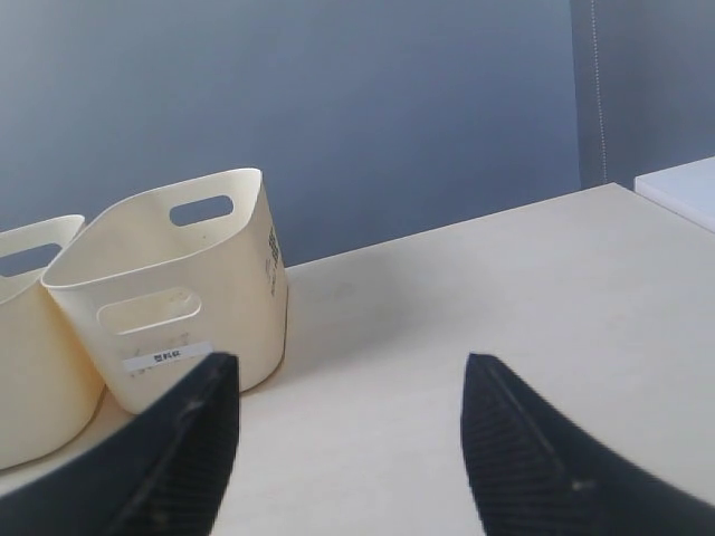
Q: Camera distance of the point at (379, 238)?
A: 102.6 cm
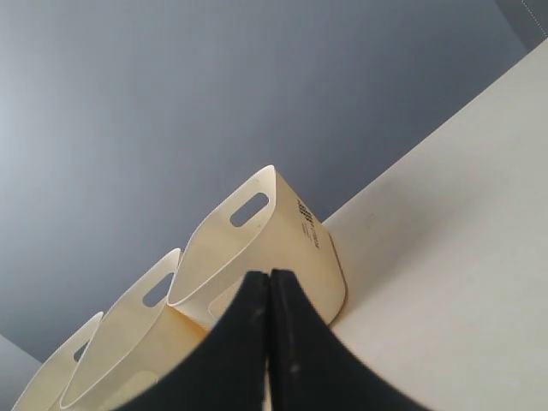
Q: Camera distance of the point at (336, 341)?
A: 8.0 cm
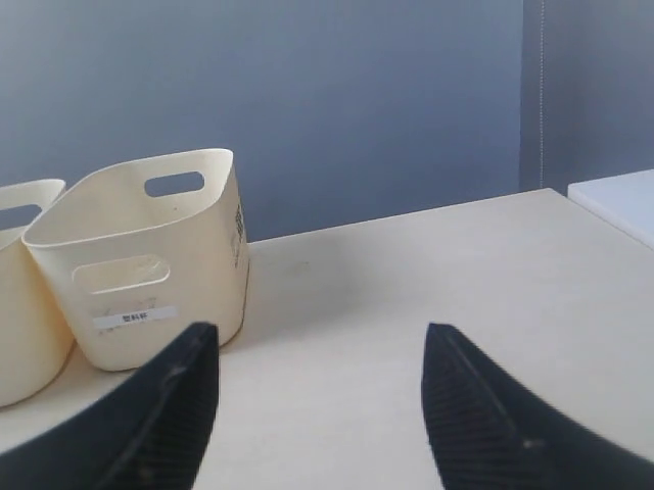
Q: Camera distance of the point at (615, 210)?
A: 60.1 cm
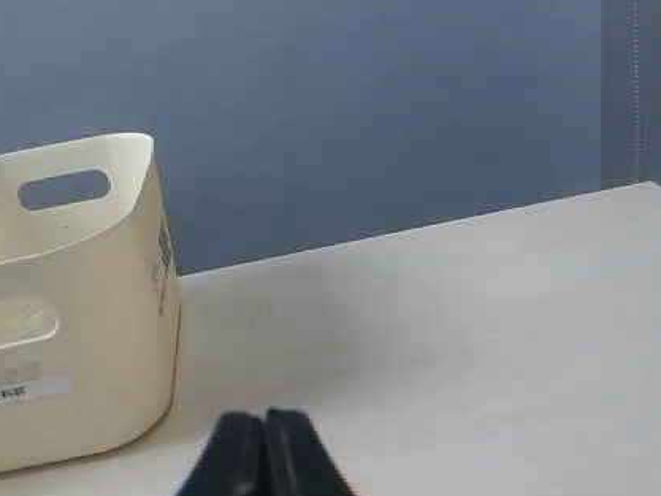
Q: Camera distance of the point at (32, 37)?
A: 88.2 cm
